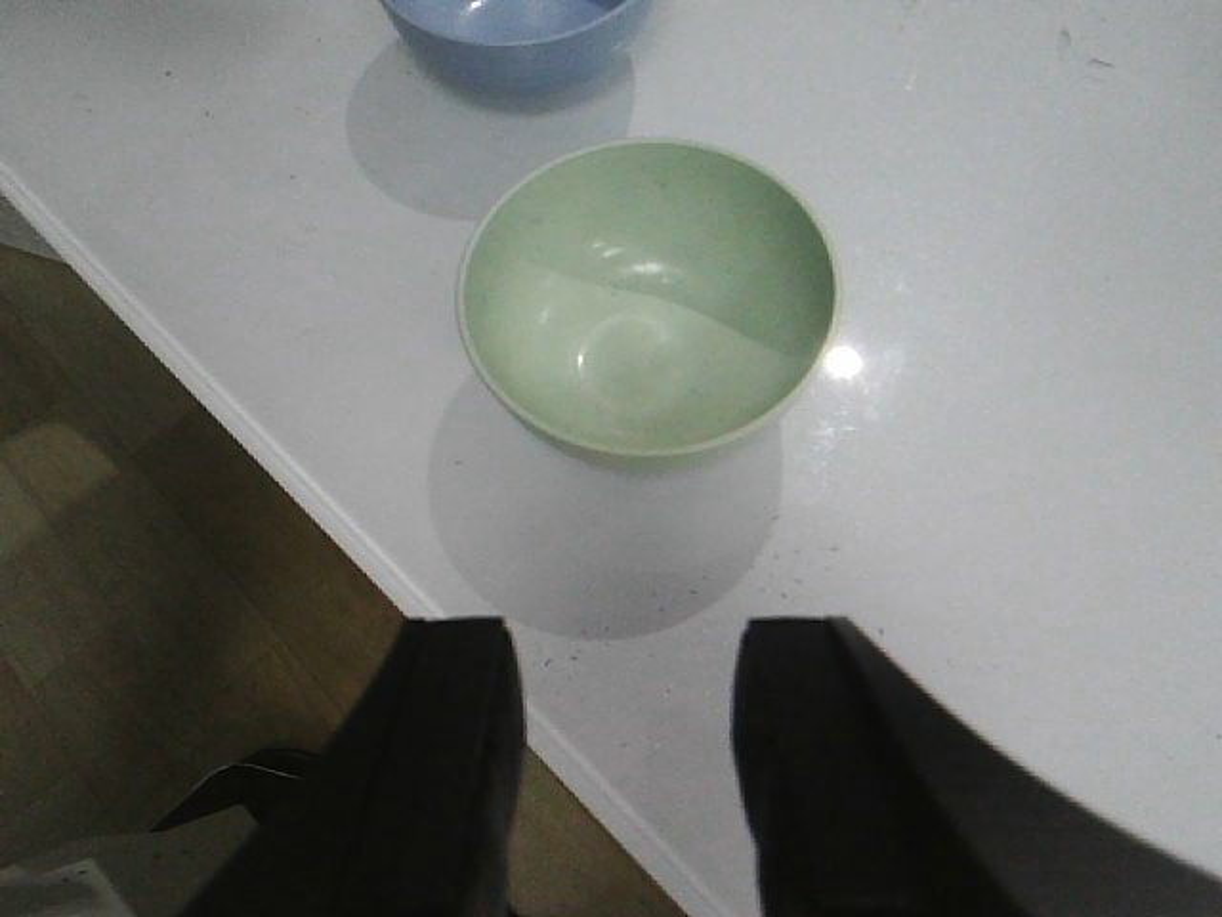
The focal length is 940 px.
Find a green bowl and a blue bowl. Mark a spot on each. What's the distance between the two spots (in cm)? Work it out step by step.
Green bowl: pixel (646, 287), depth ~ 38.9 cm
Blue bowl: pixel (489, 46), depth ~ 39.3 cm
Difference across the image ~ 11.9 cm
Depth difference = 39.3 - 38.9 = 0.4 cm
Total distance = sqrt(difference across the image**2 + depth difference**2) = sqrt(11.9**2 + 0.4**2) = 11.9 cm
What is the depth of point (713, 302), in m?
0.382
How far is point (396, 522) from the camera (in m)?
0.364
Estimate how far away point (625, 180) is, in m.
0.363
